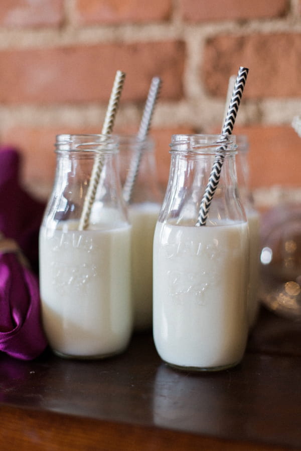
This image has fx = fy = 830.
For this image, determine the depth of the gold striped straw at <99, 161>. I need it in metres.

Close to 0.527 metres.

Let me know the depth of the black and white chevron straw at <221, 154>. I need it in metres.

Looks like 0.500 metres.

Would the point at <187, 142> be farther from the viewpoint than the point at <162, 105>? Reply YES or NO.

NO.

State how much farther from the camera the point at <276, 139> is than the point at <85, 329>. I need it in metres.

It's 0.167 metres farther away.

